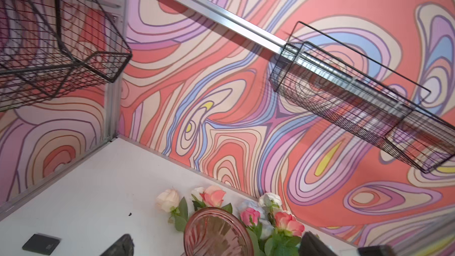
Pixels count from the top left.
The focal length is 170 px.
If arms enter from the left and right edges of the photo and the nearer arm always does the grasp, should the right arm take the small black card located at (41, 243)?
No
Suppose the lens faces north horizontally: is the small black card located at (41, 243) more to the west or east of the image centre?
West
